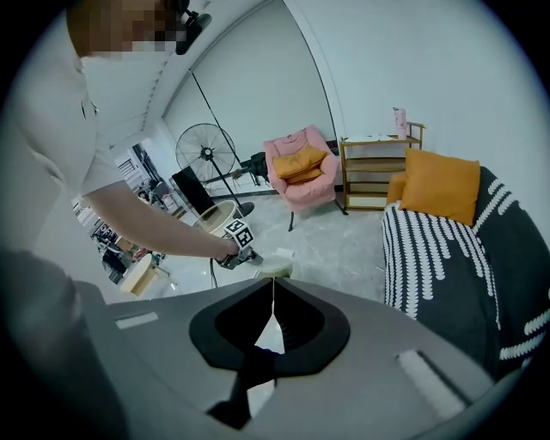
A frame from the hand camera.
> Can you tell me which is farther away, the spot at (308, 151) or the floor fan seen at (202, 151)?
The floor fan seen at (202, 151).
> checking depth order, the spot at (169, 143) or the spot at (246, 138) nearer the camera?
The spot at (246, 138).
> Which is the far one, the spot at (365, 156) or the spot at (197, 215)?
The spot at (197, 215).
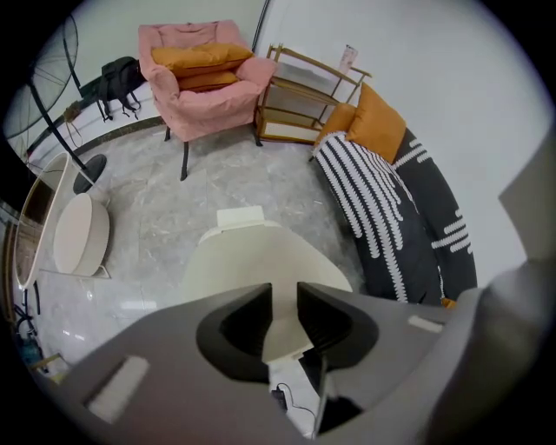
> Can you tell me which is farther away, the orange cushion seen at (378, 122) or the pink armchair seen at (208, 110)?
The orange cushion.
> checking depth order, the spot at (240, 184) or the spot at (222, 109) nearer the camera?
The spot at (222, 109).
> Which is the far one, the spot at (385, 176) or the spot at (180, 126)?
The spot at (385, 176).
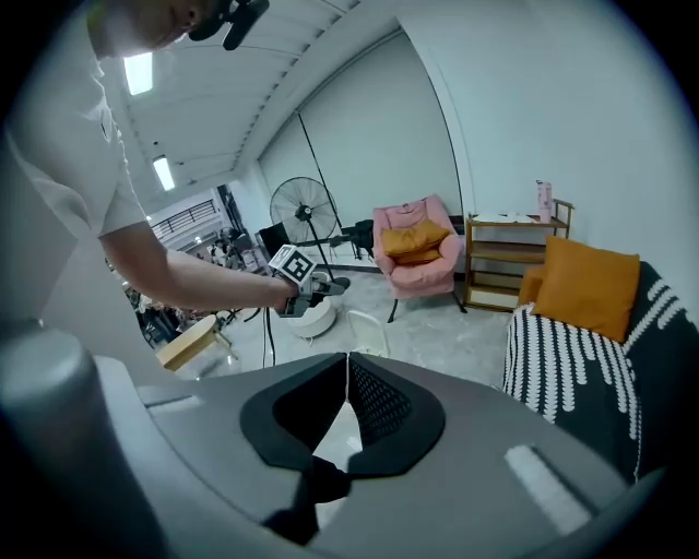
> Can you tell me which is farther away, the spot at (413, 323) or the spot at (223, 205)?
The spot at (223, 205).
> checking depth order, the spot at (424, 271) or the bin seen at (308, 320) nearer the camera?
The spot at (424, 271).
> Which is the far one, the spot at (387, 219) or the spot at (265, 252)?
The spot at (265, 252).
